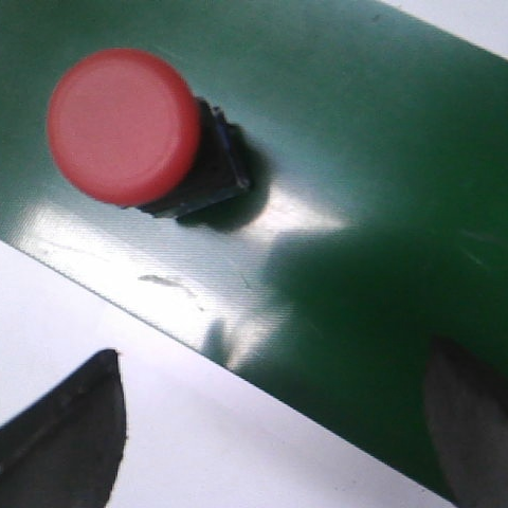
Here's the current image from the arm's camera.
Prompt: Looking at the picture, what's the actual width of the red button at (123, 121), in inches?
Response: 1.4 inches

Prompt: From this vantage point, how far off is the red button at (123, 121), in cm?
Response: That's 12.4 centimetres.

